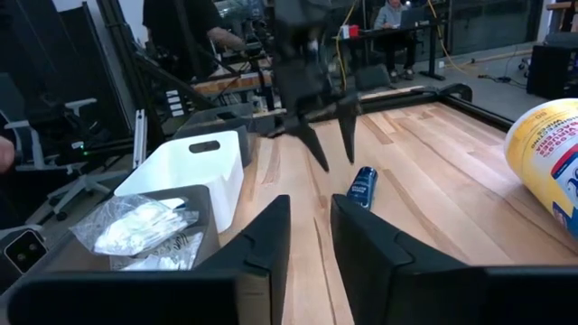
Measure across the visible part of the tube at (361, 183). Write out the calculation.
True size ≈ 3.0 cm
Edge pixels: (354, 180), (374, 190)
Size in the image = √((374 − 354)² + (190 − 180)²) = 22 px
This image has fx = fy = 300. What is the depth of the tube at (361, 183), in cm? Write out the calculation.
Distance from the camera = focal length × true size / size in the image = 300 × 3.0 / 22 = 40.9 cm
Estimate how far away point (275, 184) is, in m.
0.487
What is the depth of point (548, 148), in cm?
28.5
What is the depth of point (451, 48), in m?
4.291
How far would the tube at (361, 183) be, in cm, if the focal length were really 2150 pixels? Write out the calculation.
Distance from the camera = focal length × true size / size in the image = 2150 × 3.0 / 22 = 293.2 cm
